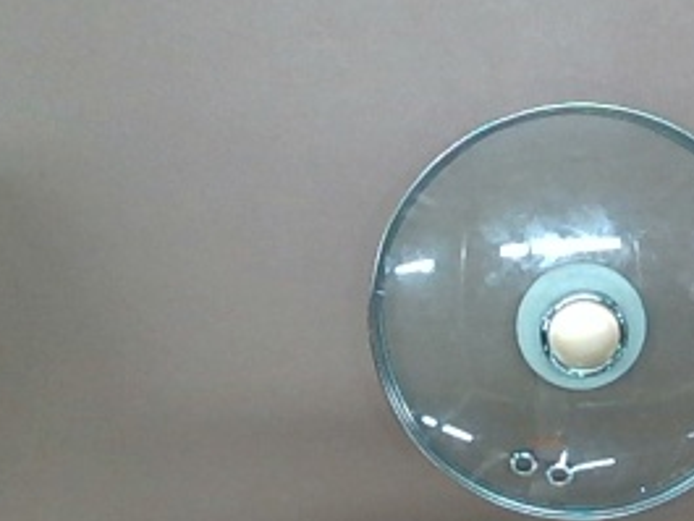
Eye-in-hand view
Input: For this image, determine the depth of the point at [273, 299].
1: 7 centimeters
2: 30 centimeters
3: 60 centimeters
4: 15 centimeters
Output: 3
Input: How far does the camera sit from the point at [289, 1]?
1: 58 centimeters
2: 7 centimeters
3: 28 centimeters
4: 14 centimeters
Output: 1
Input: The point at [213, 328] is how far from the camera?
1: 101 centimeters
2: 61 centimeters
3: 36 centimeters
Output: 2
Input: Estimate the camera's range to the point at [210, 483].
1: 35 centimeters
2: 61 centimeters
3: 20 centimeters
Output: 2
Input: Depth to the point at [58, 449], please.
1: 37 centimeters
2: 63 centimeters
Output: 2
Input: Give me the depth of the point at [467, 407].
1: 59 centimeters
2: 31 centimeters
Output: 1
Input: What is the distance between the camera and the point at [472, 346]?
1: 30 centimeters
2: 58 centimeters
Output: 2
